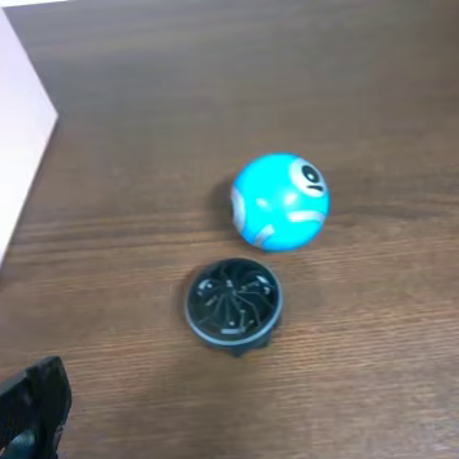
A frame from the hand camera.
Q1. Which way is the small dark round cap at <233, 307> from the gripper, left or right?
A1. Left.

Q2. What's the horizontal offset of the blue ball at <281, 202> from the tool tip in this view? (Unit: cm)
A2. 0.6 centimetres right.

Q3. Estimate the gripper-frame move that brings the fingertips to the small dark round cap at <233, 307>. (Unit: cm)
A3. 1.9 centimetres left; 5.9 centimetres down; 11.1 centimetres forward.

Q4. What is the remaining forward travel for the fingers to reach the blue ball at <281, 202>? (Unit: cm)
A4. 14.4 centimetres.

